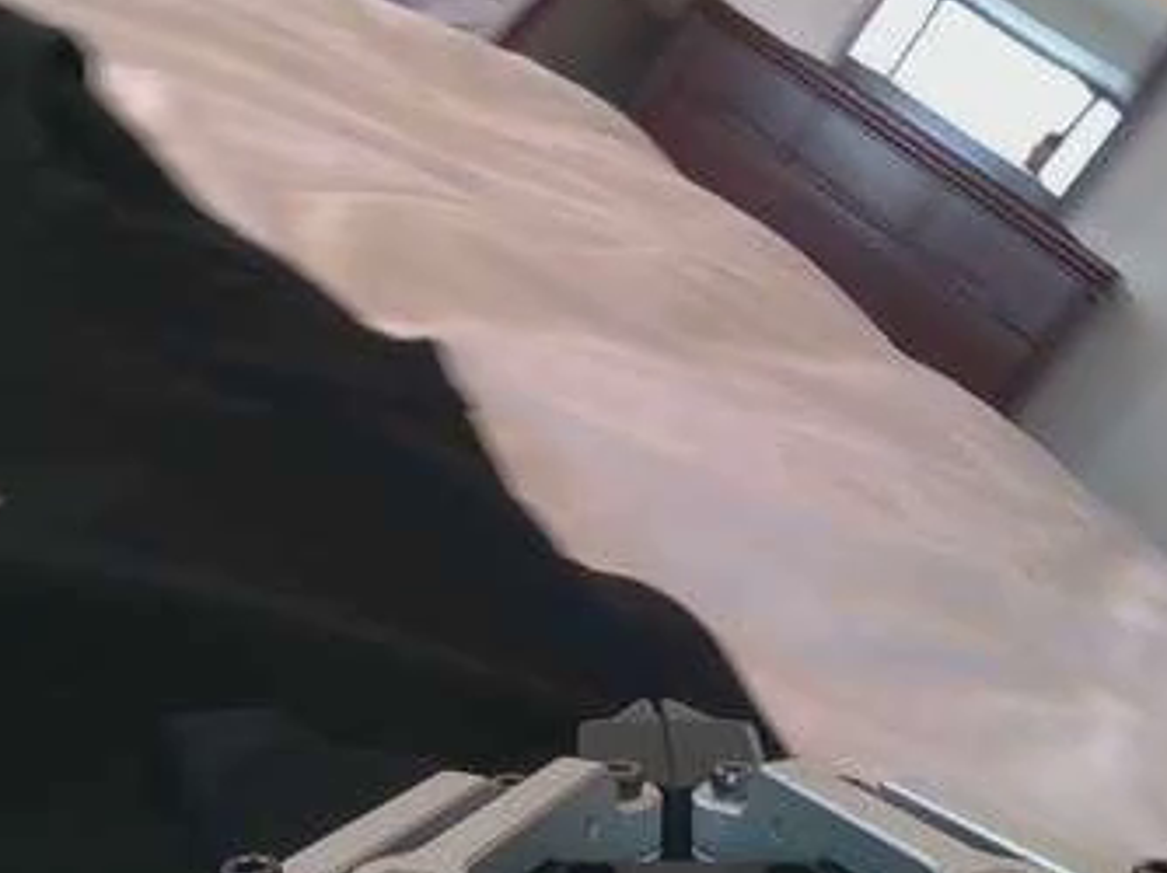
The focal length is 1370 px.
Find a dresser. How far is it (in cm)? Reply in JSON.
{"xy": [962, 270], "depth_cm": 286.7}
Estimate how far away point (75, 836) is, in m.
0.208
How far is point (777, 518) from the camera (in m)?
0.560
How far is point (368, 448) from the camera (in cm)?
36.5
